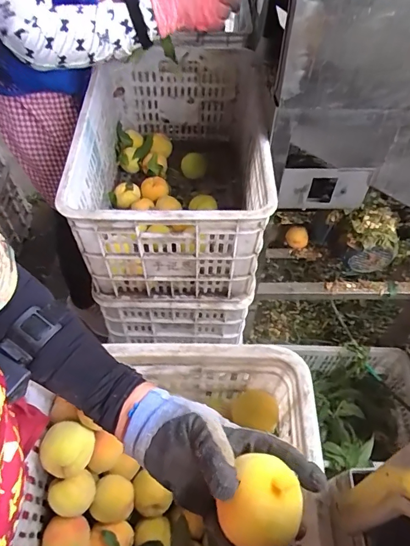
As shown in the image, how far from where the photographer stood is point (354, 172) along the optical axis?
0.86 m

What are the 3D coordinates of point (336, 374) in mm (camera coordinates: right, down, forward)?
(476, 367, 1476)

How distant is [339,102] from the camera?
68.7cm

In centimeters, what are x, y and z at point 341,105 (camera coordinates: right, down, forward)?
(23.1, -28.4, 69.0)

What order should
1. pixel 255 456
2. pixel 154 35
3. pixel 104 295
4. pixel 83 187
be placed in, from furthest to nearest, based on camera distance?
pixel 104 295
pixel 83 187
pixel 154 35
pixel 255 456

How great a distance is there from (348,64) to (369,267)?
2.276 ft

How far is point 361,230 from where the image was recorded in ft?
3.70

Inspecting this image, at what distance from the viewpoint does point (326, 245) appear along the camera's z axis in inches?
49.83

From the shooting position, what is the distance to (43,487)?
0.52 m

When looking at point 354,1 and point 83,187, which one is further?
point 83,187

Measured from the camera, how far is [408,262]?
1.29 metres

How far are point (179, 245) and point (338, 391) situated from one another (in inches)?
36.80

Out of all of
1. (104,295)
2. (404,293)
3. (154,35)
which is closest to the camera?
(154,35)

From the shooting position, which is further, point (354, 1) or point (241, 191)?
point (241, 191)

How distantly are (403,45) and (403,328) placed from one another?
1.28 m

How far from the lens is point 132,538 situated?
1.828 feet

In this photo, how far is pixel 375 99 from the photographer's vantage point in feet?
2.24

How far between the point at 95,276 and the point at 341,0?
595mm

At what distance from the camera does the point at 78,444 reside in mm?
508

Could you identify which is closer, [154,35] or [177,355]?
[177,355]

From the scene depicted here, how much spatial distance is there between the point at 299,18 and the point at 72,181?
428 millimetres

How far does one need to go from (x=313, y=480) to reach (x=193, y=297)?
0.55 m

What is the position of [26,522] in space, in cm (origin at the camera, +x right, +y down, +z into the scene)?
(-20.5, 28.6, 46.6)
